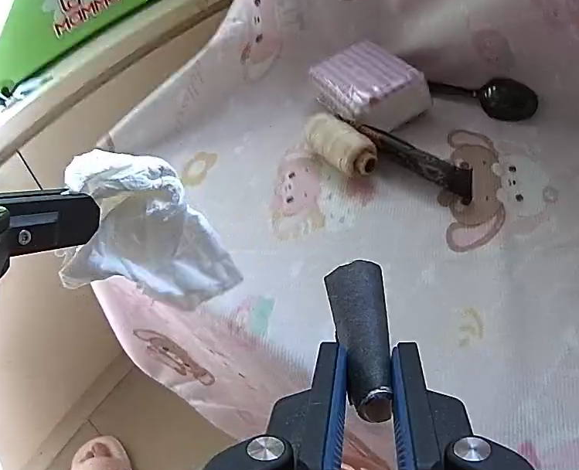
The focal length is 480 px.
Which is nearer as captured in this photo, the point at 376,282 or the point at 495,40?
the point at 376,282

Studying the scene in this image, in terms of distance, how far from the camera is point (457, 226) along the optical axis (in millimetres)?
227

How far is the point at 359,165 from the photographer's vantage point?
0.844 ft

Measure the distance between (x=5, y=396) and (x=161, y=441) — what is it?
0.781ft

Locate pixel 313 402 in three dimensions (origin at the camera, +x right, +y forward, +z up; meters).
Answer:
(0.004, 0.094, -0.035)

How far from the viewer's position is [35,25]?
18.49 inches

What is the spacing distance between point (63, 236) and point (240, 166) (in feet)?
0.534

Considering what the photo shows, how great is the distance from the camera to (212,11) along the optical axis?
0.603 metres

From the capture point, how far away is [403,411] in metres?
0.088

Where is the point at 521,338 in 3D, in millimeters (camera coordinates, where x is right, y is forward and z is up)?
(95, 176, -43)

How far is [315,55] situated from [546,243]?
0.230 metres

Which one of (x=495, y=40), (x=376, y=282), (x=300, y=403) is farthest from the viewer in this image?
(x=495, y=40)

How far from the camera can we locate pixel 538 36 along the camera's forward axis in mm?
240

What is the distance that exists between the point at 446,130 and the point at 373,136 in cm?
5.5

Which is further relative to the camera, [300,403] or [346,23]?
[346,23]

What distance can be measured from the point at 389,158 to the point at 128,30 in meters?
0.429

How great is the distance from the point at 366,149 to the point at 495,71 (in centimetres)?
11.1

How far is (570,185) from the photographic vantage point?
22.7cm

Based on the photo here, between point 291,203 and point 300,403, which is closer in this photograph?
point 300,403

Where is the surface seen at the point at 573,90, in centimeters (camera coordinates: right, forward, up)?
(17.5, 24.9, 9.3)

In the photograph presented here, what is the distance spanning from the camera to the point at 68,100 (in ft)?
1.647

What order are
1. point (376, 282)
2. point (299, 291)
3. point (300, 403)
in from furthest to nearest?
point (299, 291)
point (376, 282)
point (300, 403)

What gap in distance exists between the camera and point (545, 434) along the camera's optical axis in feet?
0.479
